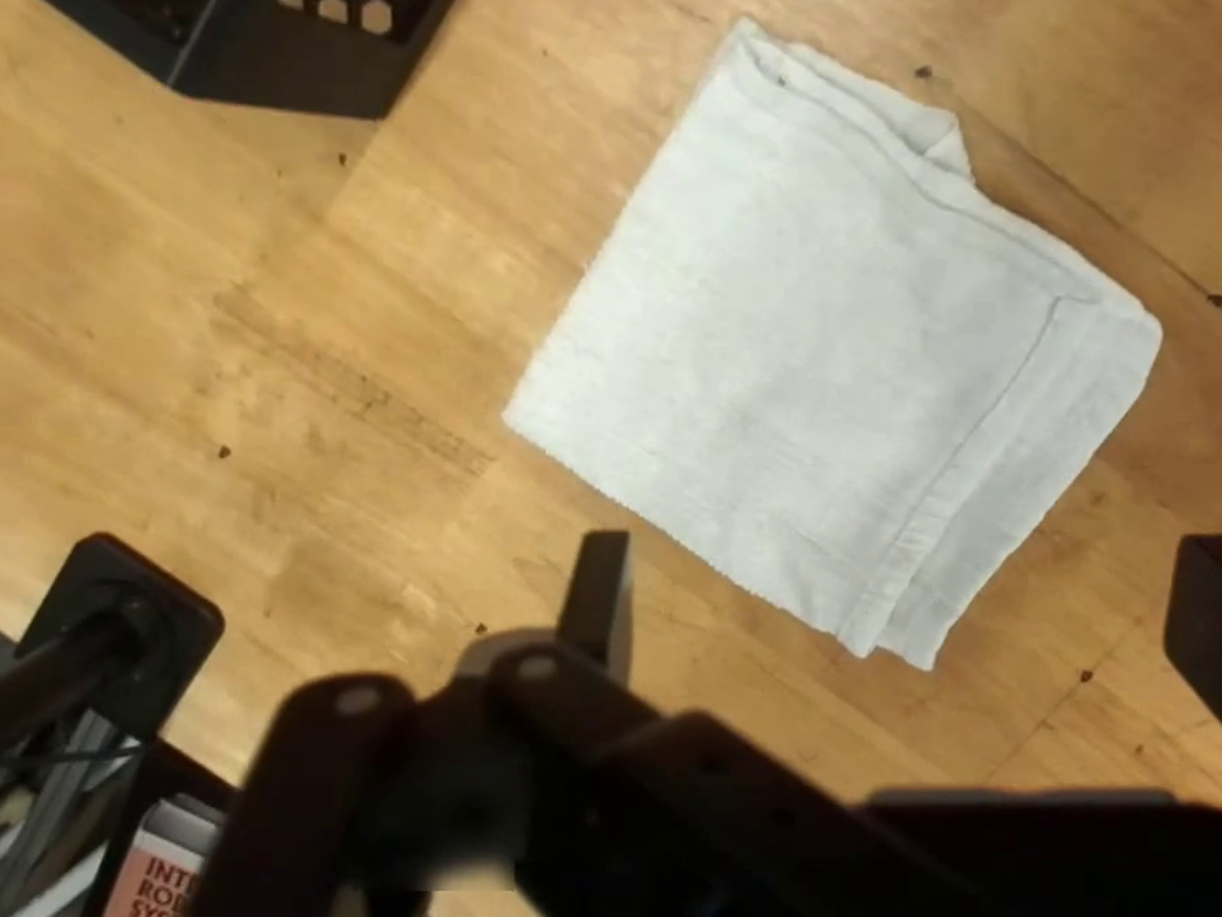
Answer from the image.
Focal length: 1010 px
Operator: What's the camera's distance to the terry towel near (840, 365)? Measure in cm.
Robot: 40
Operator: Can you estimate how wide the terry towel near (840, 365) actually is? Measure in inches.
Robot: 8
